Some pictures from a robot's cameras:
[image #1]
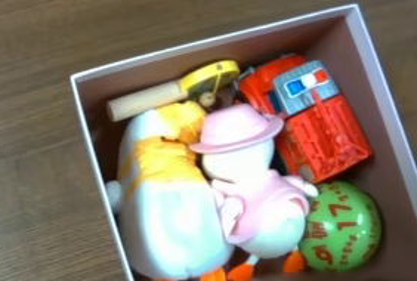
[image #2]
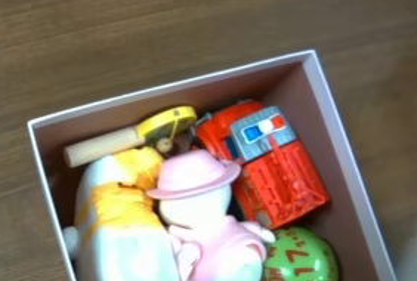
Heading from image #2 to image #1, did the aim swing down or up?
down
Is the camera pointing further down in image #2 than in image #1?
no
